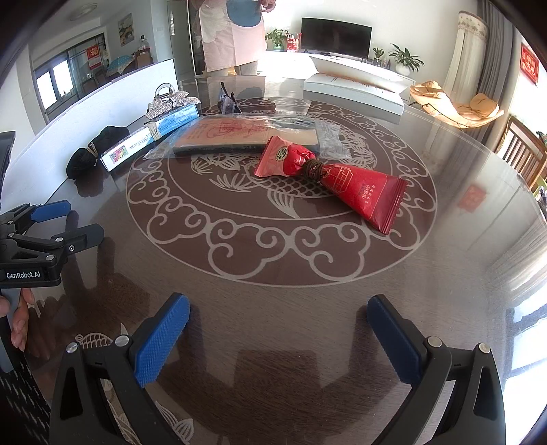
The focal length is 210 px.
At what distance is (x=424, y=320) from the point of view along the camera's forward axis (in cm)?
10.3

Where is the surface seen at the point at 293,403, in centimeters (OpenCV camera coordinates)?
(0.8, 8.4, 8.1)

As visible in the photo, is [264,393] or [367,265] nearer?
[264,393]

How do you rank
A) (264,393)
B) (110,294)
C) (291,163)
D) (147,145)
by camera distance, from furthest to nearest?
(147,145)
(291,163)
(110,294)
(264,393)

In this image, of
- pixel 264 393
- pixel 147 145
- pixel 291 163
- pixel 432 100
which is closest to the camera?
pixel 264 393

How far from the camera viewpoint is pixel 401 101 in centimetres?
29.8

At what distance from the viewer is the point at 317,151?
0.194 metres

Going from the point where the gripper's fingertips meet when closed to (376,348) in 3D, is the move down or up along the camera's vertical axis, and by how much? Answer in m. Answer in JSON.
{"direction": "down", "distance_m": 0.026}

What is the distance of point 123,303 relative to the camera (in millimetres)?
109

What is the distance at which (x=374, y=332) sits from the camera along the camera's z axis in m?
0.096

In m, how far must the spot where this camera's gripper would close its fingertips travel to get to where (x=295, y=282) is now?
0.015

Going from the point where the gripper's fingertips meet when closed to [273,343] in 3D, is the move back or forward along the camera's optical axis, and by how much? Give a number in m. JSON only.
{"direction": "back", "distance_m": 0.028}

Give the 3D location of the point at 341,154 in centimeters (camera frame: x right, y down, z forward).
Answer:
(6.7, -8.4, 20.0)

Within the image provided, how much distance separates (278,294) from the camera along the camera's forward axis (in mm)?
117

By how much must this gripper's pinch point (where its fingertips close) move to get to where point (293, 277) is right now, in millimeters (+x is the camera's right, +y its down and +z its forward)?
(9, -12, -5)

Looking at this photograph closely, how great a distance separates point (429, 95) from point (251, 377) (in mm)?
1974

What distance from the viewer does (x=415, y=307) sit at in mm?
109

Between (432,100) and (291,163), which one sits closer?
(291,163)

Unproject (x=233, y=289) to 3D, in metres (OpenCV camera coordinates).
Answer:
(-0.025, 0.031, 0.119)

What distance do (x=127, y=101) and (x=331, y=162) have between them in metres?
0.364

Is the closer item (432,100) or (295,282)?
(295,282)

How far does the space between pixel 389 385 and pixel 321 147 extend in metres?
0.214

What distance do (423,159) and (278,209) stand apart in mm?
212

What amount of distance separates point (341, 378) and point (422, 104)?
2060 mm

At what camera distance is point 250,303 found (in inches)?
4.51

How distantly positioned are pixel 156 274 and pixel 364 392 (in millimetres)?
145

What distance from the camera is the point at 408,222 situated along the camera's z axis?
14.9cm
